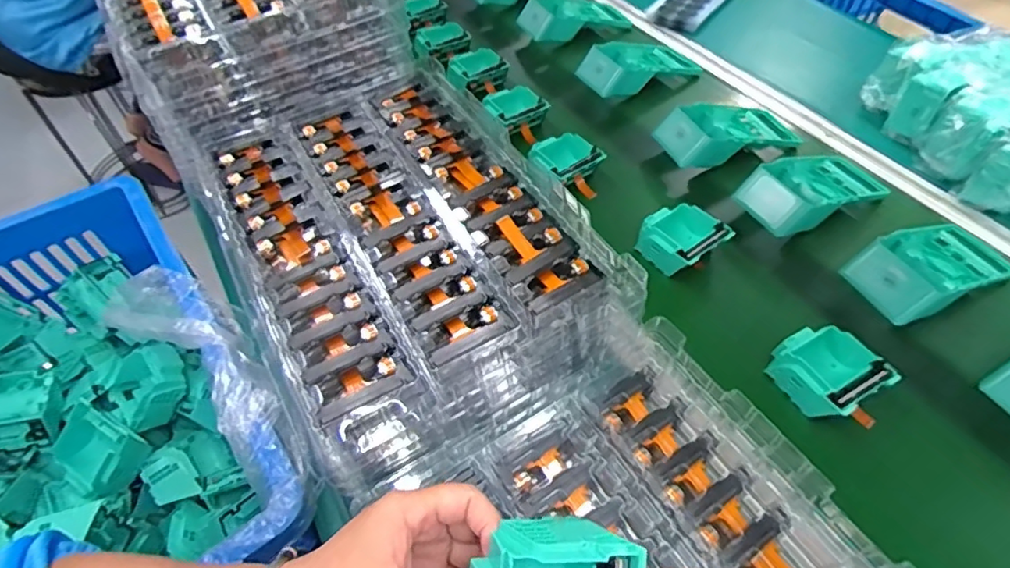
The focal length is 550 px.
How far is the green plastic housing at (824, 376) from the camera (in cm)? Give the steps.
Endpoints: (774, 348), (874, 424)
Physical size ≈ 11.2 cm
Apparent size = sqrt((874 - 774)^2 + (424 - 348)^2) = 126 px
Depth = focal length * physical size / apparent size = 550 * 11.2 / 126 = 48.9 cm
